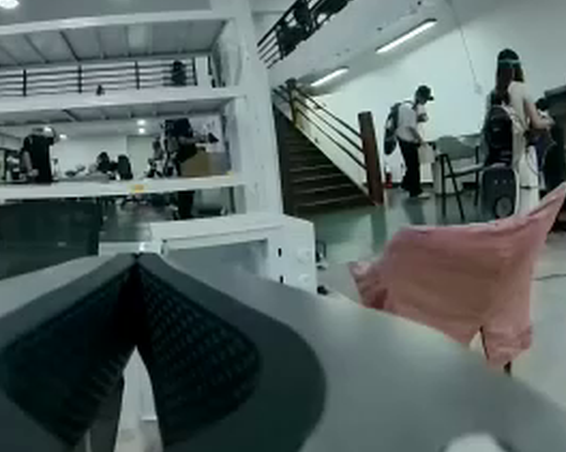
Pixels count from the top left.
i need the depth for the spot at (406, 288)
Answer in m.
Approx. 1.091 m.
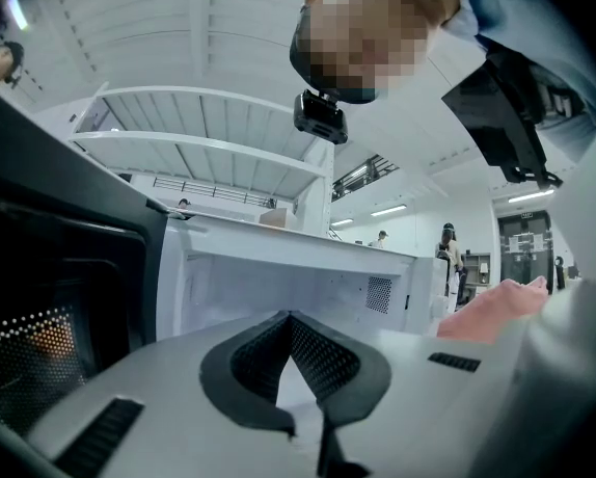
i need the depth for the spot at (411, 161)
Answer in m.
Approx. 2.267 m.
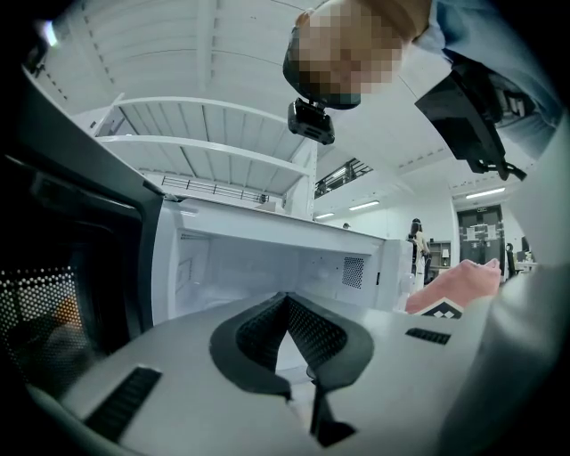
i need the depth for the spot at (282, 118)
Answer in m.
Approx. 0.894 m.
